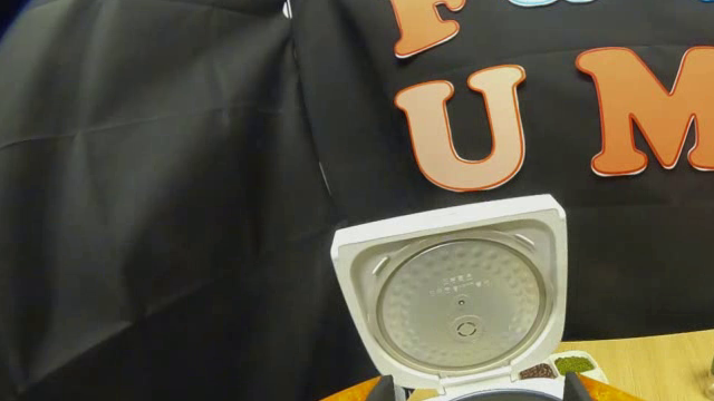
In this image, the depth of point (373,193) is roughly 41 inches.
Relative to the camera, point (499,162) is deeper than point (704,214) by 12 inches.
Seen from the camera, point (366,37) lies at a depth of 39 inches.
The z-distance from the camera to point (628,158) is 22 inches.
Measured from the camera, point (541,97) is 26 inches away.
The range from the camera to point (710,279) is 17 inches.
